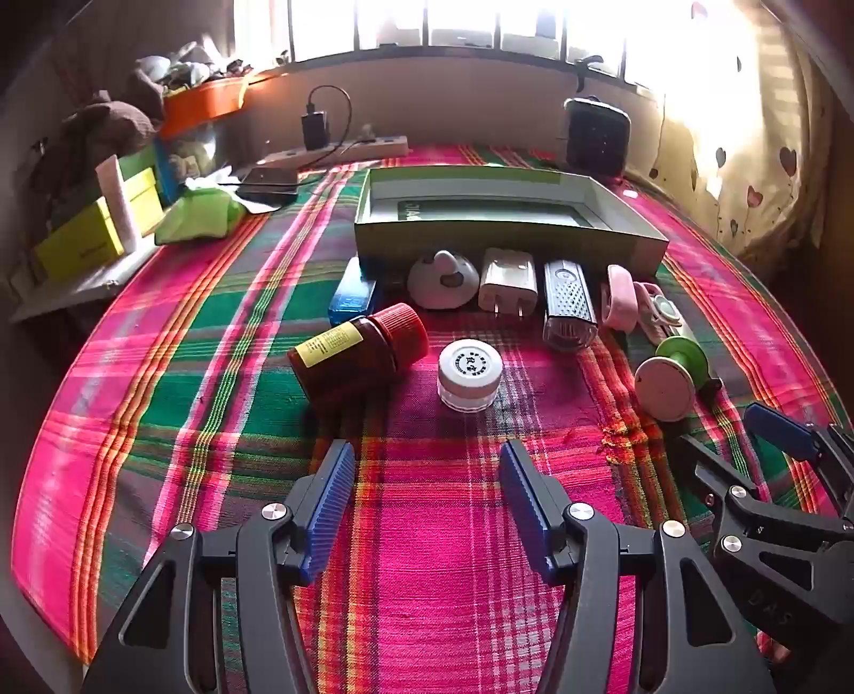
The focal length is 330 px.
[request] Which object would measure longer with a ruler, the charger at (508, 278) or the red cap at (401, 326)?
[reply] The charger
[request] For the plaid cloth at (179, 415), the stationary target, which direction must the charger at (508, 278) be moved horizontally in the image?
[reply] Left
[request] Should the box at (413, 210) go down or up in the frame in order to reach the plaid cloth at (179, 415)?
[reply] Down
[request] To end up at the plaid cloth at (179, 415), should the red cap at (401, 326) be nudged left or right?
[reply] Left
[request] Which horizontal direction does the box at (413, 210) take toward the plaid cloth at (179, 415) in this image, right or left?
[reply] Left
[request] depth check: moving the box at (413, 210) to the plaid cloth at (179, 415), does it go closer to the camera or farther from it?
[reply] Closer
